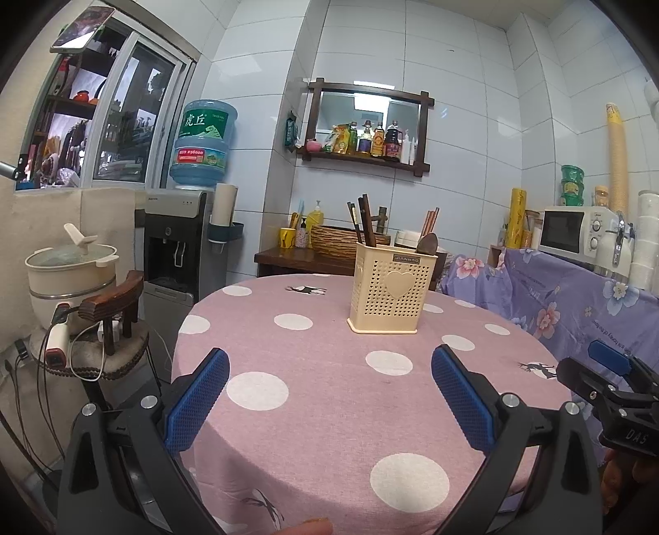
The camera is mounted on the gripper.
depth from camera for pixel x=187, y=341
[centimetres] 31.7 centimetres
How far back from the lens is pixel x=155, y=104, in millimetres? 761 millimetres
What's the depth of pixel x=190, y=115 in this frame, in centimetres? 77.0 centimetres
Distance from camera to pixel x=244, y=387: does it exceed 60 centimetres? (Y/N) N
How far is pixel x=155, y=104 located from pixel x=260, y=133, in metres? 0.576 metres
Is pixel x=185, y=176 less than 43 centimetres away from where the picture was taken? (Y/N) N
